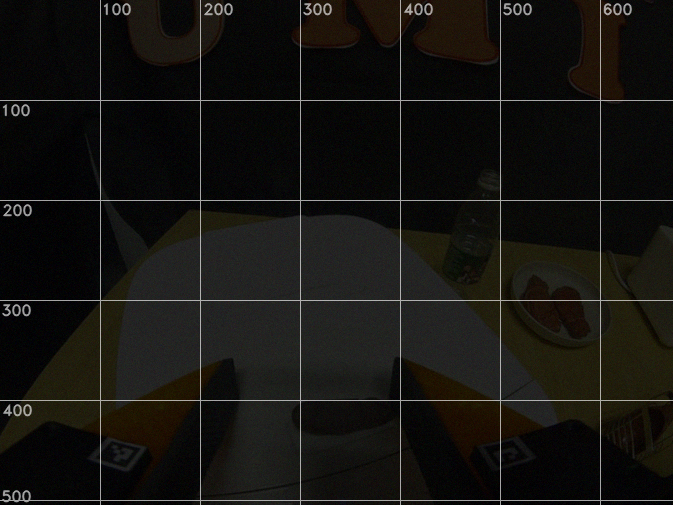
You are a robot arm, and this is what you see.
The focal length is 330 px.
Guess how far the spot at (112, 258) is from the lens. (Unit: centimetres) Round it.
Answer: 88
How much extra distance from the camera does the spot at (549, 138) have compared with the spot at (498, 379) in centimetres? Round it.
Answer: 34
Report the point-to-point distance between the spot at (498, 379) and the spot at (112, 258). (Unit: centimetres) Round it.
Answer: 110
